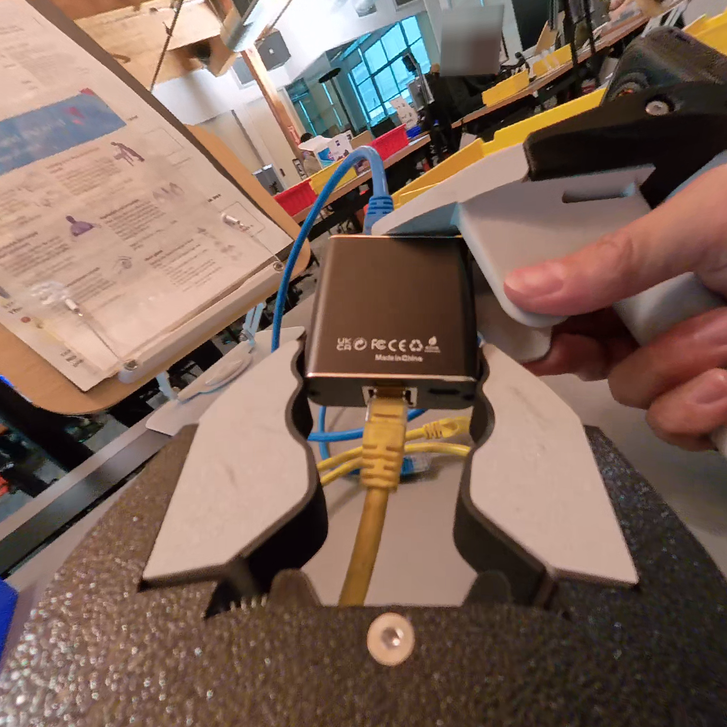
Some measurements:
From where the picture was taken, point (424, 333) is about 0.113 meters away.
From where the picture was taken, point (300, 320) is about 0.625 meters away.
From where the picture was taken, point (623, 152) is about 0.112 meters away.
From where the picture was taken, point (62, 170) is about 0.437 meters away.
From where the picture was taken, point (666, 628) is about 0.049 meters away.
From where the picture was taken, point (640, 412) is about 0.192 meters away.
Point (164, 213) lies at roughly 0.459 meters from the camera.
